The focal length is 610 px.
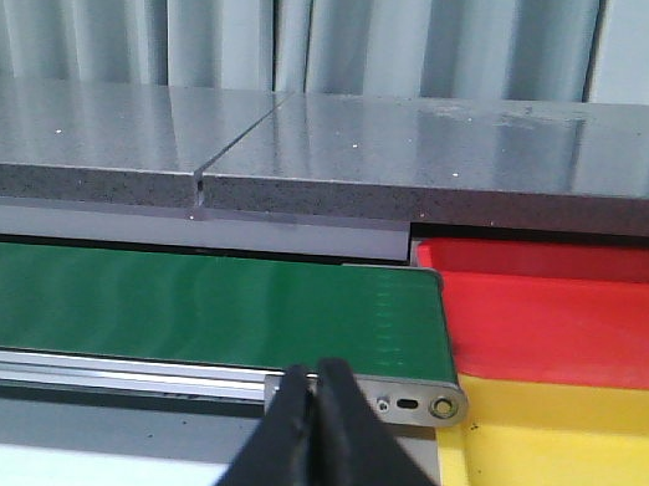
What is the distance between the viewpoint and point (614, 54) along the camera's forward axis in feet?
3.798

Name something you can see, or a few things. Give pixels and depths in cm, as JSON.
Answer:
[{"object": "flat bright red tray", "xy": [587, 321], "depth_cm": 55.3}, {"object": "flat yellow tray", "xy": [587, 467], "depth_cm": 37.8}]

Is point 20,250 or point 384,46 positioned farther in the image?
point 384,46

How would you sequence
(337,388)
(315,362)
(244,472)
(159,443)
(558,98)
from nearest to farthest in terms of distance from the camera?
(244,472)
(337,388)
(315,362)
(159,443)
(558,98)

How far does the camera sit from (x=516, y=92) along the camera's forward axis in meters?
1.238

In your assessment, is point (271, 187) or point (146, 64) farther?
point (146, 64)

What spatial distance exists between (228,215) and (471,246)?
0.256m

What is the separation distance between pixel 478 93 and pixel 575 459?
0.973 meters

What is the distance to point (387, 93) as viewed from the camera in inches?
48.94

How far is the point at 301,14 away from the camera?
1.177 meters

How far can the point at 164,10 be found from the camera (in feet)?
4.048

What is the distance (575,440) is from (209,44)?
108.1 cm

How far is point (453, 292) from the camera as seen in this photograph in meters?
0.596

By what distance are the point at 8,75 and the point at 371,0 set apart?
79.7 cm

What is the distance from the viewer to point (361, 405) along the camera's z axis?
0.094 meters

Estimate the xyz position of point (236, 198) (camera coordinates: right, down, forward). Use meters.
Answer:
(-0.091, -0.046, 0.632)

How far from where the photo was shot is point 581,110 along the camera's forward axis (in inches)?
42.72

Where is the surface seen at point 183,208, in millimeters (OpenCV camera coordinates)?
(-149, -37, 641)
